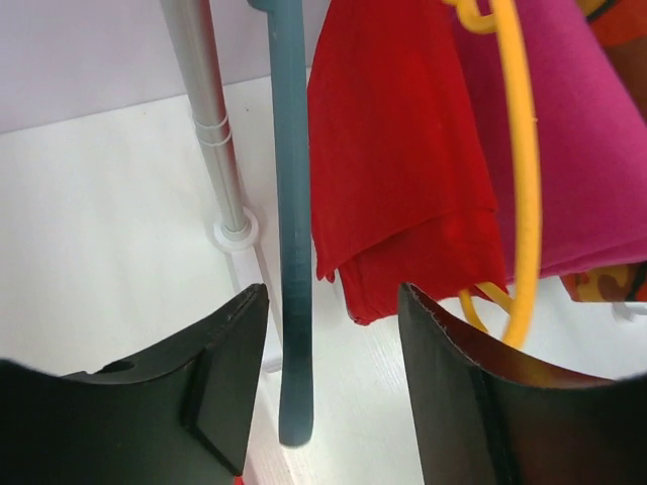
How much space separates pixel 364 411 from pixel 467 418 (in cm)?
44.3

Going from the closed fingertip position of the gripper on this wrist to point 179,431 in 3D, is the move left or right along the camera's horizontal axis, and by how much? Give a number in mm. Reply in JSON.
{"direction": "left", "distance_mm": 27}

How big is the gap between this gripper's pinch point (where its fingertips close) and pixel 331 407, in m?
0.369

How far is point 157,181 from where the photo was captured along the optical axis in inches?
19.97

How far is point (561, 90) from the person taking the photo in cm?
27.6

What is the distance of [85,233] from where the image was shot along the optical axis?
478 millimetres

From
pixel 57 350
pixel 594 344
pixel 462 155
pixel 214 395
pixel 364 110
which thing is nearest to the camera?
pixel 214 395

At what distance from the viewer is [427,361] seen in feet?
0.331

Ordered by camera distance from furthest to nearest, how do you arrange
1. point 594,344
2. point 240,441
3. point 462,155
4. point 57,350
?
point 594,344 > point 57,350 > point 462,155 > point 240,441

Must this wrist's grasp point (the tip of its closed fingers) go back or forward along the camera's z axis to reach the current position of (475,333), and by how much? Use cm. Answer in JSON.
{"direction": "back", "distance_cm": 5.5}

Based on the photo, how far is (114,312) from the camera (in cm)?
46.2

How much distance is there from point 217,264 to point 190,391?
0.436 metres

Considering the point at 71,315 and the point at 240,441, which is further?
the point at 71,315

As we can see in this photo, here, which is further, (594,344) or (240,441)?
(594,344)

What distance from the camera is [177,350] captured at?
0.279ft

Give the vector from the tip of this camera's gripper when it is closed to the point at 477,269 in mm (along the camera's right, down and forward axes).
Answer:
(88, -4, 86)

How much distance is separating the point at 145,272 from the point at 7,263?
154 millimetres

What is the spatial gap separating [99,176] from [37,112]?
101 millimetres

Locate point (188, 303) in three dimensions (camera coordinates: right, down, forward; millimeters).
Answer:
(-170, 73, 477)

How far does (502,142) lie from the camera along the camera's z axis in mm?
331

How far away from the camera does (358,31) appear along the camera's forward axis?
0.813 feet

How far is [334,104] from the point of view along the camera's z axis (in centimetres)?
28.8

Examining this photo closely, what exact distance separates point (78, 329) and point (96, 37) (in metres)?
0.321

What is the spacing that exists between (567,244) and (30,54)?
53.6 cm

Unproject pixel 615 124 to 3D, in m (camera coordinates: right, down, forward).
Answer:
(0.190, -0.078, 0.259)

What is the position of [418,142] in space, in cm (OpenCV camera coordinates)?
(5.5, -6.2, 24.3)

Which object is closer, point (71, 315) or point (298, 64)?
point (298, 64)
